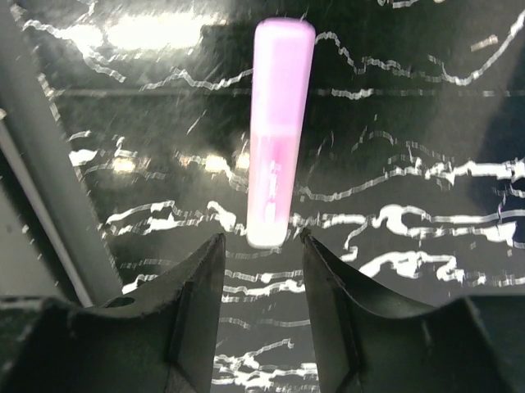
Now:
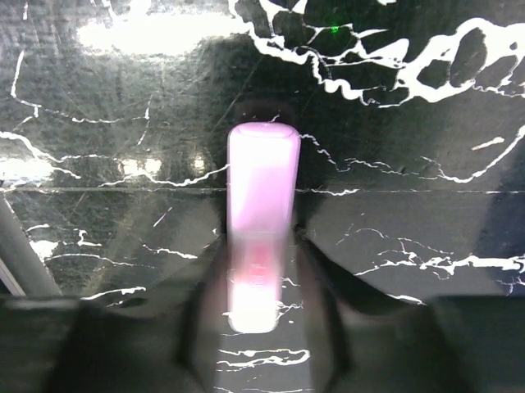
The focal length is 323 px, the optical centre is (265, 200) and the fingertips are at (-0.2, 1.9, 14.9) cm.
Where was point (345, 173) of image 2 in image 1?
[362, 75]
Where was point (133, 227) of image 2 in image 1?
[168, 133]
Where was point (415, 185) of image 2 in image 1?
[421, 85]
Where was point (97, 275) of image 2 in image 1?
[129, 189]
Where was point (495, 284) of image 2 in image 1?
[490, 196]
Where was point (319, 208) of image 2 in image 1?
[337, 112]
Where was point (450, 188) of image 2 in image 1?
[452, 89]
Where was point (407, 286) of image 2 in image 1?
[413, 199]
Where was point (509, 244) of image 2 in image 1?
[502, 149]
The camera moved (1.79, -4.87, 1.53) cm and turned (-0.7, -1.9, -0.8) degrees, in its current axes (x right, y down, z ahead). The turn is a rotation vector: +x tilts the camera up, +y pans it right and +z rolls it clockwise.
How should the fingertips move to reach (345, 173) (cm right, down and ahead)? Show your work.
Same point in image 1: (362, 75)
Lens distortion: small
Without the rotation = (362, 75) rotated by (0.7, 1.9, 0.8) degrees = (376, 71)
Disparity in y = 71 − 173 = -102 px
Pixels from centre = 71 − 200 = -129 px
Depth = (focal length × move down − pixels from centre × move ahead) / disparity = (323 × (-4.87) − (-129) × 1.53) / (-102) = (-1573.01 − (-197.37)) / (-102) = -1375.64 / (-102) = 13.5 cm
Right of the camera = (x − centre x) × depth / focal length = (345 − 265) × 13.5 / 323 = 3.3 cm
Down from the camera = (y − centre y) × depth / focal length = (173 − 200) × 13.5 / 323 = -1.1 cm
From the fingertips = (right, down, depth) − fingertips = (3.3, -1.1, 13.5) − (-0.2, 1.9, 14.9) = (3.5, -3.0, -1.4) cm
Would the fingertips close on that exact spot? no
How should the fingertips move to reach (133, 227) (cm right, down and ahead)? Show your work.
Same point in image 1: (168, 133)
Lens distortion: small
Without the rotation = (168, 133) rotated by (0.7, 1.9, 0.8) degrees = (180, 128)
Disparity in y = 128 − 227 = -99 px
Pixels from centre = 128 − 200 = -72 px
Depth = (focal length × move down − pixels from centre × move ahead) / disparity = (323 × (-4.87) − (-72) × 1.53) / (-99) = (-1573.01 − (-110.16)) / (-99) = -1462.85 / (-99) = 14.8 cm
Right of the camera = (x − centre x) × depth / focal length = (133 − 265) × 14.8 / 323 = -6.0 cm
Down from the camera = (y − centre y) × depth / focal length = (227 − 200) × 14.8 / 323 = 1.2 cm
From the fingertips = (right, down, depth) − fingertips = (-6.0, 1.2, 14.8) − (-0.2, 1.9, 14.9) = (-5.8, -0.7, -0.1) cm
Would the fingertips close on that exact spot? no
